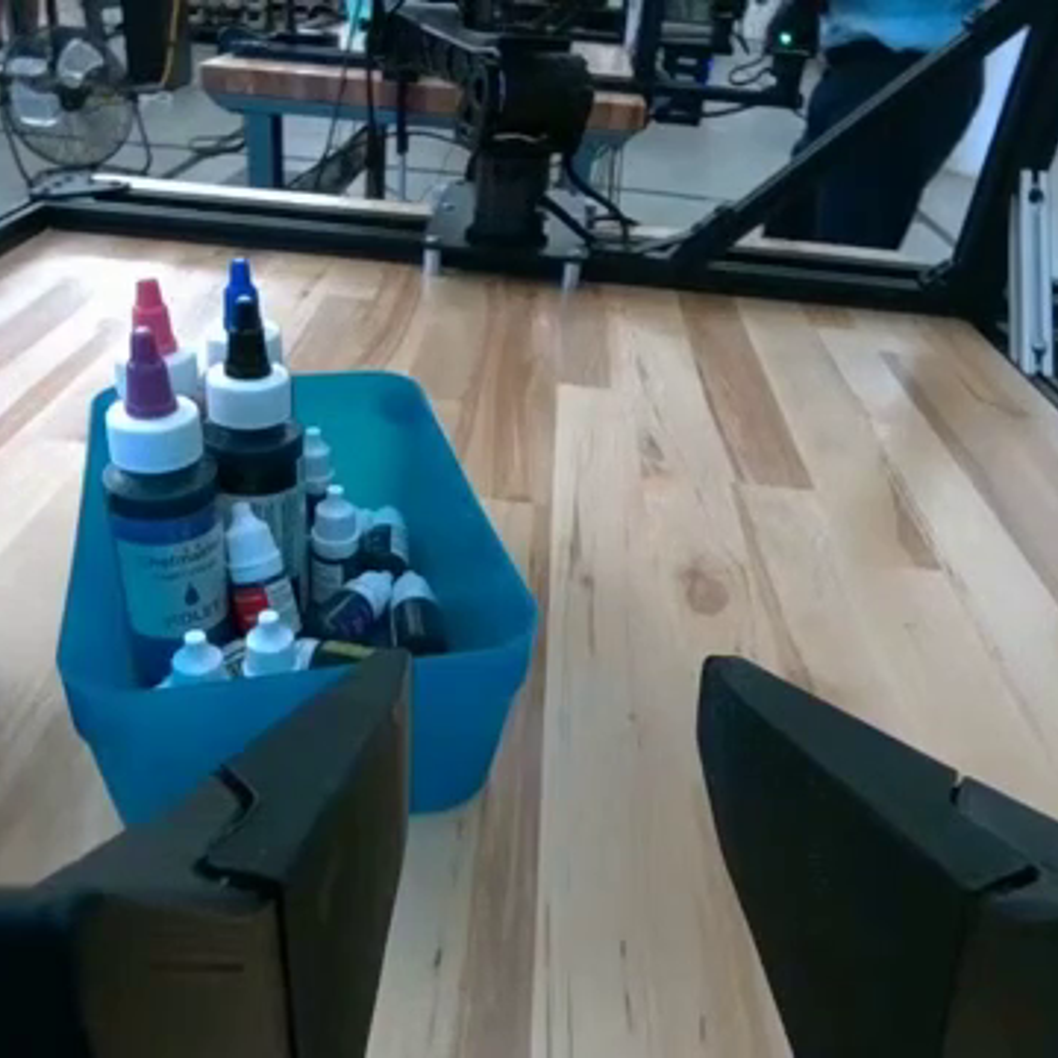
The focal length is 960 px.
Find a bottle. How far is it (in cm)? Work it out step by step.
Location: (163, 474)
Endpoints: (111, 511), (215, 494)
Span in the image = √((215 - 111)² + (511 - 494)²) = 105 px
True span ≈ 3.0 cm
Distance from the camera = focal length × true span / span in the image = 960 × 3.0 / 105 = 27.4 cm
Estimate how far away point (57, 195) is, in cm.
77.9
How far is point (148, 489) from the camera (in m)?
0.274
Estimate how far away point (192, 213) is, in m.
0.770
